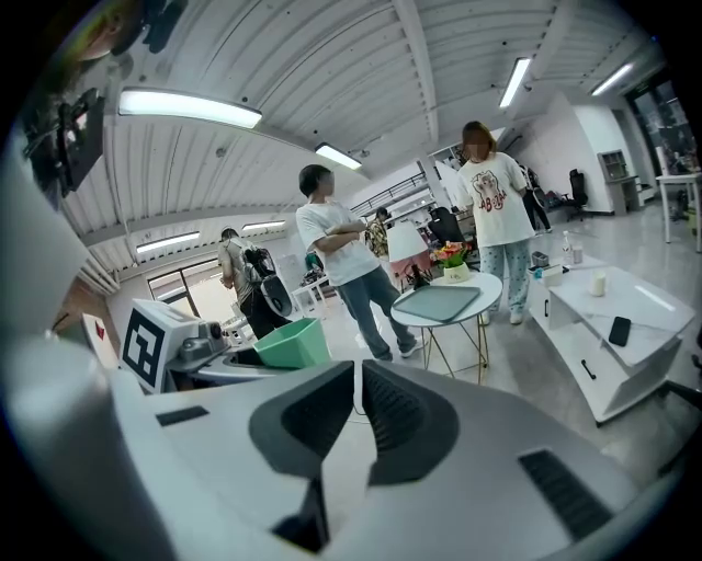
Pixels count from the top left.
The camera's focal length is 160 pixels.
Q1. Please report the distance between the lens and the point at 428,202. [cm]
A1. 332.5

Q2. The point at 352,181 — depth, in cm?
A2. 373.4

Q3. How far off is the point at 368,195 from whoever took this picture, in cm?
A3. 430.5

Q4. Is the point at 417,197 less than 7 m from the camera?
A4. yes

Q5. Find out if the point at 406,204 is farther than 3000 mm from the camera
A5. yes

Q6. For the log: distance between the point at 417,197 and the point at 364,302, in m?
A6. 3.649

